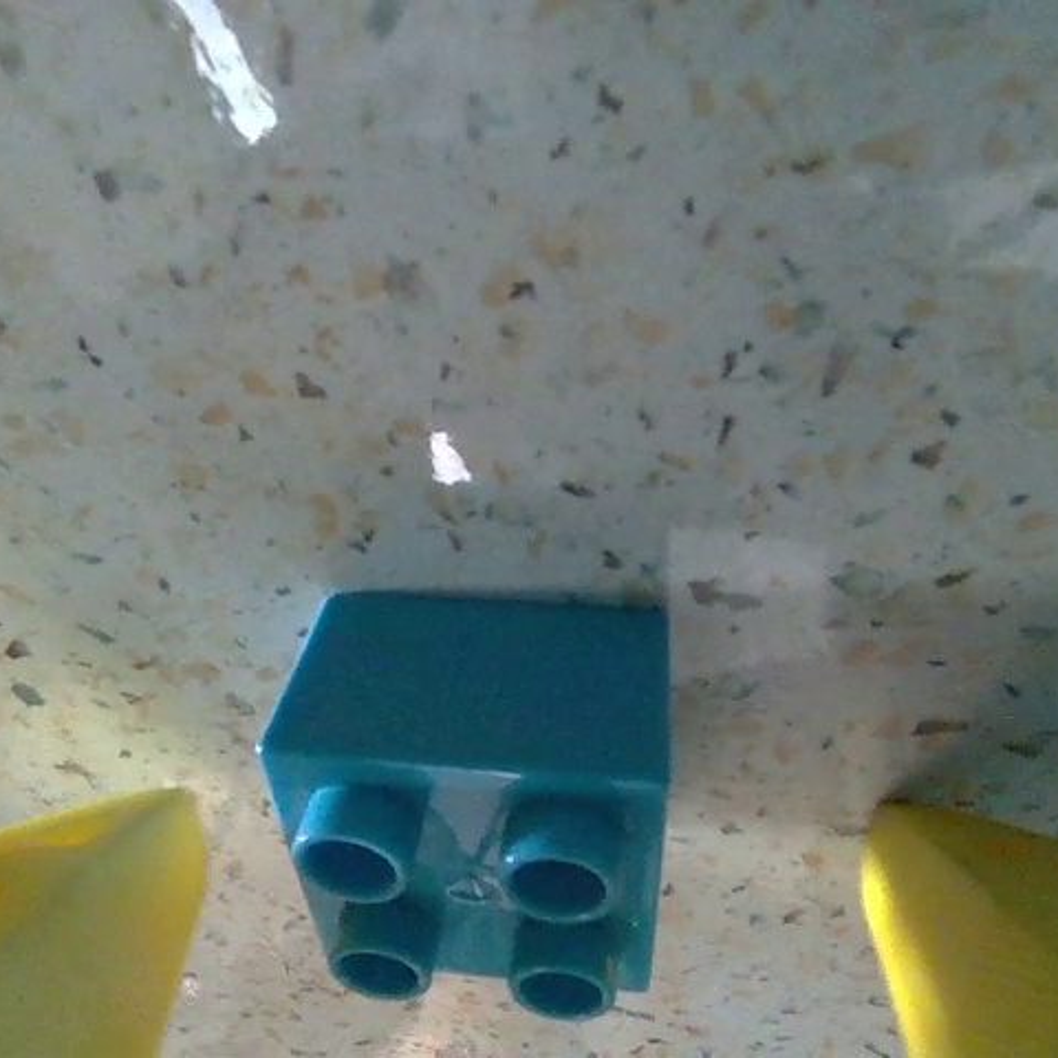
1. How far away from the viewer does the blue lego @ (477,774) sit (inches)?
2.5 inches
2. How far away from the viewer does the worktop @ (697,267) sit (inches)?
2.3 inches
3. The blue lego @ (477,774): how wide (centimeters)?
3.1 centimeters
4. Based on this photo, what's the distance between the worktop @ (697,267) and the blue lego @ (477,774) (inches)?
1.6 inches
